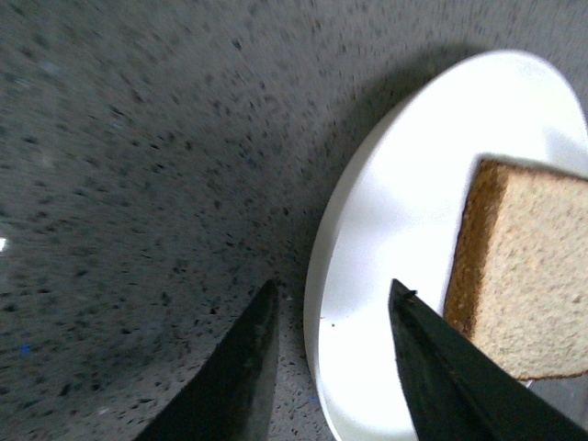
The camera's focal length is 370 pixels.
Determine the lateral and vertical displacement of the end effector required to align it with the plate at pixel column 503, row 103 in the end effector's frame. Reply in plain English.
8.5 cm right and 3.3 cm up to line up with the plate.
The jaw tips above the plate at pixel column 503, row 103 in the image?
No.
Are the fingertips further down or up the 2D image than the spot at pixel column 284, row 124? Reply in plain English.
The fingertips are further down in the 2D image.
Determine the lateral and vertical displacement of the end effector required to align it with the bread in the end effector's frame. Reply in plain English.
9.2 cm right and 4.4 cm down to line up with the bread.
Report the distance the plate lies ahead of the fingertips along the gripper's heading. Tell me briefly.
Roughly 9.1 cm ahead of the tips.
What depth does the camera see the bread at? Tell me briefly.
16.6 cm or so.
